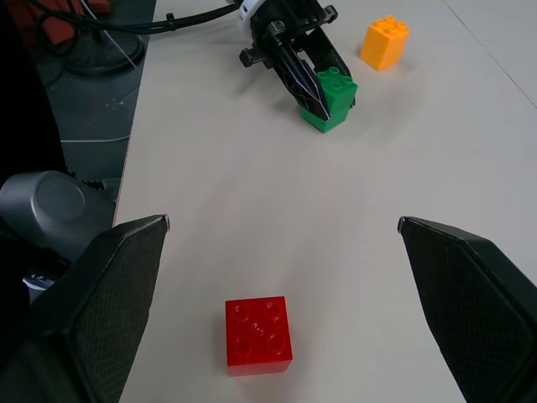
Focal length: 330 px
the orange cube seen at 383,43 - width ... 0.04m.
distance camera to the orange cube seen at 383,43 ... 0.31m.
